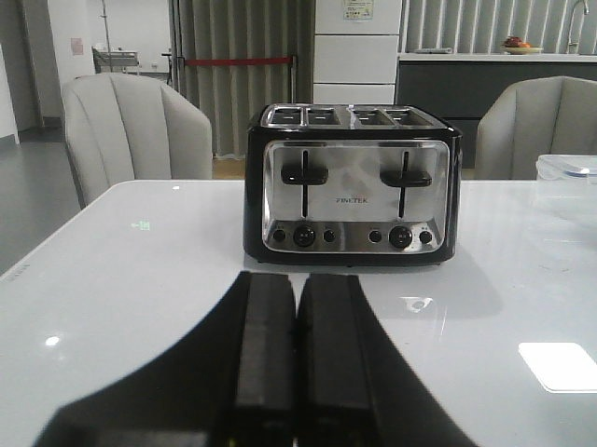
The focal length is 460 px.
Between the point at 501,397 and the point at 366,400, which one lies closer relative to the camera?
the point at 366,400

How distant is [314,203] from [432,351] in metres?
0.21

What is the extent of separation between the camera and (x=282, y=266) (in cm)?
57.2

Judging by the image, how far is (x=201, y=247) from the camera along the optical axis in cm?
63.0

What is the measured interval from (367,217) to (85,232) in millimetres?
421

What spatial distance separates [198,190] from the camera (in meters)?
0.87

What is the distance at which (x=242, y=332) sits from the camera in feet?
0.29

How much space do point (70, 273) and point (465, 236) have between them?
535 millimetres

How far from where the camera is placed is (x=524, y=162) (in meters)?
1.68

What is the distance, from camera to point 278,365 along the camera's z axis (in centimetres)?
8.2

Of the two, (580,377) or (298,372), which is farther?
(580,377)

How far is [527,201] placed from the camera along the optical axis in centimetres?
81.8

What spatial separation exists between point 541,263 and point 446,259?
0.438 feet

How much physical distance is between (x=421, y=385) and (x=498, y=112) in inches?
68.27

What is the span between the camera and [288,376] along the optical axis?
0.08 metres

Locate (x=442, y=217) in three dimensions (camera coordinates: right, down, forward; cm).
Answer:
(16.9, 1.7, 54.0)

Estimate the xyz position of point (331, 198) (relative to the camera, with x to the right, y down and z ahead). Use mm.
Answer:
(38, -5, 537)

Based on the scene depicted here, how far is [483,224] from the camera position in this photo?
0.72m

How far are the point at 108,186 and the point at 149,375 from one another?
1504 mm

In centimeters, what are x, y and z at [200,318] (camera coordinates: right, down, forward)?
(-10.2, 11.8, 46.9)

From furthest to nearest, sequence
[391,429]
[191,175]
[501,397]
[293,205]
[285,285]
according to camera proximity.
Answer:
[191,175] > [293,205] > [501,397] > [285,285] > [391,429]

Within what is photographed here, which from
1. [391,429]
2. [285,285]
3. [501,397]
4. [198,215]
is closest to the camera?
[391,429]
